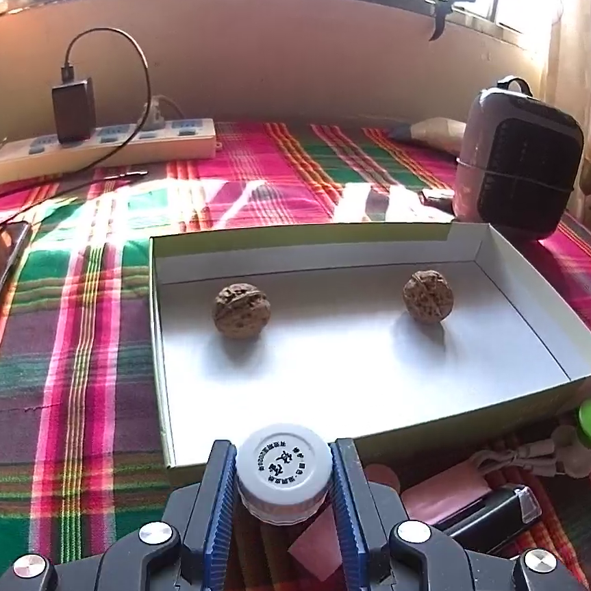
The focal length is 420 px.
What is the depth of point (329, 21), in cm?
45.2
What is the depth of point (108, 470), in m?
0.163
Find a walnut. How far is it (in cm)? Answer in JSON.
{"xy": [242, 309], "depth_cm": 21.0}
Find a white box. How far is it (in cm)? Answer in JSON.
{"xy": [341, 362], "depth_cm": 21.7}
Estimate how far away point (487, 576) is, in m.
0.065
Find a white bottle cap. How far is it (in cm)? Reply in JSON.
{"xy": [283, 464], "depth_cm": 11.0}
